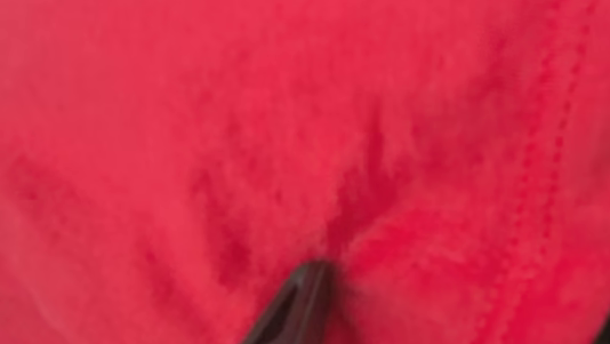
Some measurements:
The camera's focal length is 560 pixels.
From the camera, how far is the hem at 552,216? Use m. 0.075 m
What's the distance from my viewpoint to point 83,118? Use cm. 14.0 cm
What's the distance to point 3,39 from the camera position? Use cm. 15.3 cm
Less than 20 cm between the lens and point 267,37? yes
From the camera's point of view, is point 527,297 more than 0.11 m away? no
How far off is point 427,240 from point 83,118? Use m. 0.087 m
